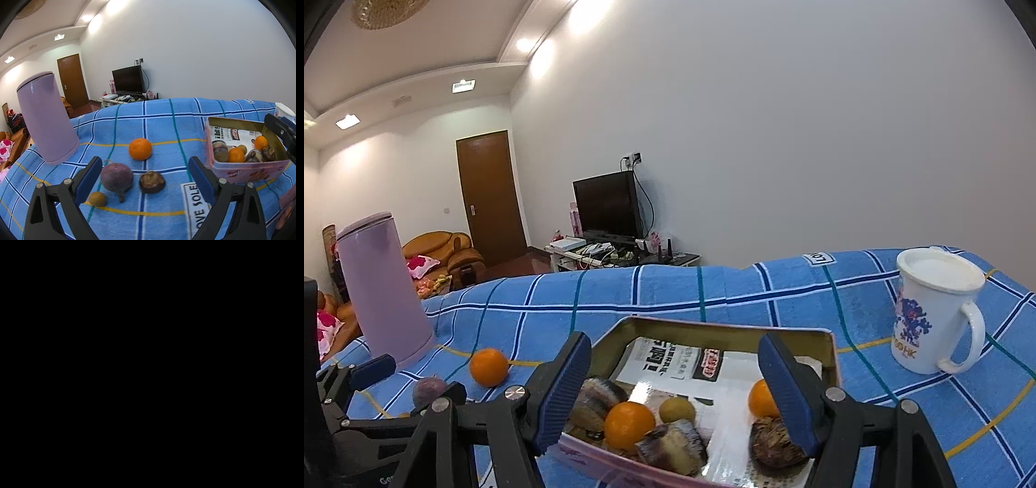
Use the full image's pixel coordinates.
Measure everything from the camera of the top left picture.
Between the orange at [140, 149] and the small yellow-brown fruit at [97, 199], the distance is 11.8 centimeters.
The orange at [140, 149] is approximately 4.7 centimeters in width.
